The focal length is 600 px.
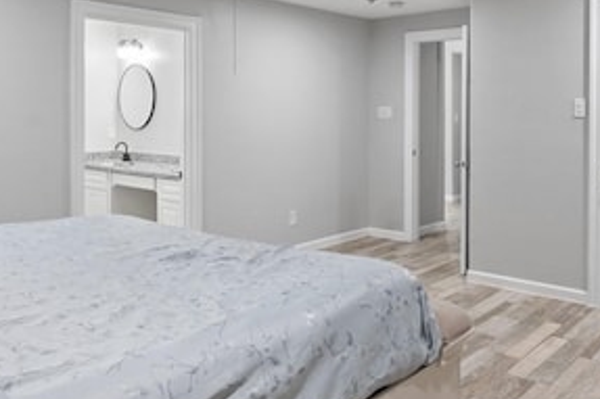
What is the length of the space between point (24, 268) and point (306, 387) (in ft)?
3.99

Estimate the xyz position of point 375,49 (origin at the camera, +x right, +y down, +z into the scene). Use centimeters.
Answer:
(80, -159, 609)

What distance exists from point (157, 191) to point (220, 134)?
0.76m

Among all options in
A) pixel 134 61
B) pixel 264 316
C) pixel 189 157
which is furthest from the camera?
pixel 134 61

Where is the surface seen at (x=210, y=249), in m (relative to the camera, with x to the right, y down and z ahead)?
(-0.34, 0.19, 2.46)

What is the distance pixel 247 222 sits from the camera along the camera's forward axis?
5.25 metres

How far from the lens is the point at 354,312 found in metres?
1.81

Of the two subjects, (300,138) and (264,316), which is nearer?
(264,316)

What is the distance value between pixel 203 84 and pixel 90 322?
332 centimetres

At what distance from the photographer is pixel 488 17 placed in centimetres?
432

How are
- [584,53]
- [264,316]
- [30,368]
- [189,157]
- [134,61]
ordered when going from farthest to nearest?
[134,61]
[189,157]
[584,53]
[264,316]
[30,368]

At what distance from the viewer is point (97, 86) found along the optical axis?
20.6 ft

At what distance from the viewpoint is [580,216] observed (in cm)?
405

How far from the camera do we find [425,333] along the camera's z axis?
205 centimetres

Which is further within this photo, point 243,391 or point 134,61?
point 134,61

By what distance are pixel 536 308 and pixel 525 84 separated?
5.23 ft

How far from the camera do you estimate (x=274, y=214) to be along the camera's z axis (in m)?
5.46

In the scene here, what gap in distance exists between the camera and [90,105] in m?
6.32

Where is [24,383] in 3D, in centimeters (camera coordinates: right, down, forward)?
(-55, 36, 131)

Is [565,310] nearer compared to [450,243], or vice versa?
[565,310]

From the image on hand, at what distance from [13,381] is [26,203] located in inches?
110

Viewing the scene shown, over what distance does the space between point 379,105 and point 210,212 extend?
2.22 metres

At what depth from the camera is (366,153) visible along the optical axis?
20.7ft
